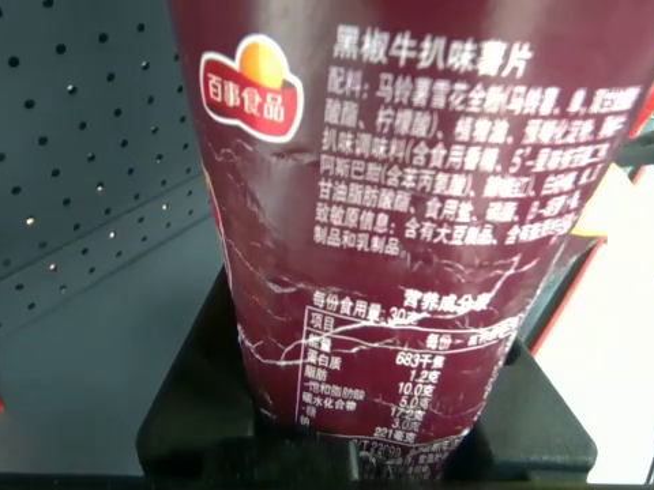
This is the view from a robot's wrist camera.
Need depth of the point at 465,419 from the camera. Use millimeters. Roughly 74 millimetres.
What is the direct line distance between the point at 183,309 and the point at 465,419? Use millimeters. Roughly 309 millimetres.
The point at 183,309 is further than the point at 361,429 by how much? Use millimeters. Roughly 276 millimetres.
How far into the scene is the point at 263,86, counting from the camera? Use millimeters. Roughly 47 millimetres.
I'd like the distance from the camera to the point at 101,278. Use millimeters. Roughly 337 millimetres.
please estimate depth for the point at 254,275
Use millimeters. Roughly 63 millimetres.
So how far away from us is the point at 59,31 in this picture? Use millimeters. Roughly 217 millimetres.
